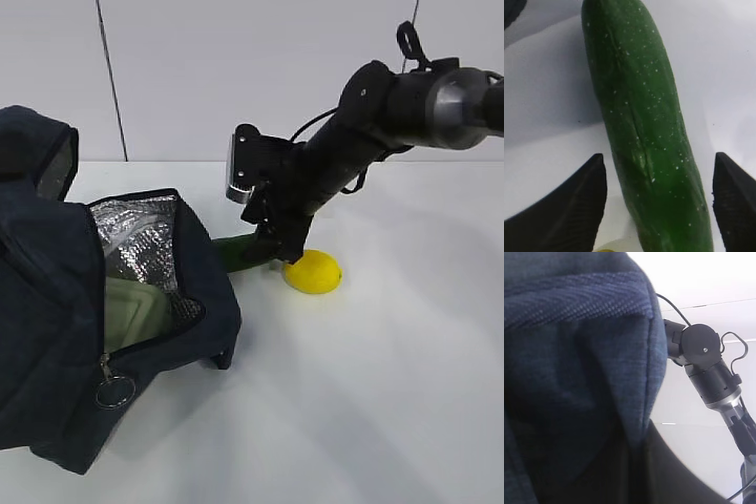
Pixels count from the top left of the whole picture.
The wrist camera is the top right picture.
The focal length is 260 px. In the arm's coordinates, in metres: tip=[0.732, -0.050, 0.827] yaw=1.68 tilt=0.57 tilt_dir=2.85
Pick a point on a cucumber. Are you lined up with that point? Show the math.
Cucumber: at (642, 131)
Spot straight below the gripper: (659, 170)
Offset right in the picture ≈ -0.009 m
Offset up in the picture ≈ 0.019 m
Picture right, in the arm's axes = (cos(yaw), sin(yaw)) = (cos(1.68), sin(1.68)) = (-0.109, 0.994)
Picture up, in the arm's axes = (-sin(yaw), cos(yaw)) = (-0.994, -0.109)
Move = offset right * picture right + offset up * picture up = -0.009 * (-0.109, 0.994) + 0.019 * (-0.994, -0.109) = (-0.018, -0.011) m
Target = tip + move = (0.732, -0.050) + (-0.018, -0.011) = (0.714, -0.061) m
Distance to move = sqrt((-0.018)^2 + (-0.011)^2) = 0.021 m
Lined up (within 0.02 m)? 0.021 >= 0.02, so no
